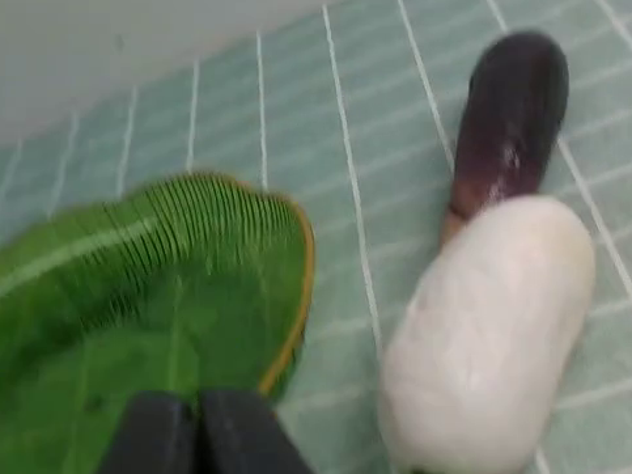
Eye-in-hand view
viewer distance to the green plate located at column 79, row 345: 57.7cm.
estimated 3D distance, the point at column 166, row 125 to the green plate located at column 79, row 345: 20.7cm.
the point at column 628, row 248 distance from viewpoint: 47.5cm.
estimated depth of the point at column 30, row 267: 59.5cm.
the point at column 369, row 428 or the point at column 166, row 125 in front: The point at column 369, row 428.
